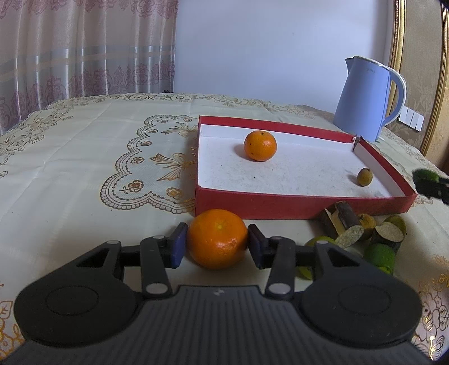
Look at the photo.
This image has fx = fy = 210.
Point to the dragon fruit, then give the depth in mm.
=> not visible
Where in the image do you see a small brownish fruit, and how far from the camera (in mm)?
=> (364,176), 254 mm
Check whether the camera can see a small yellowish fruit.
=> yes
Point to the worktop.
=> (84,168)
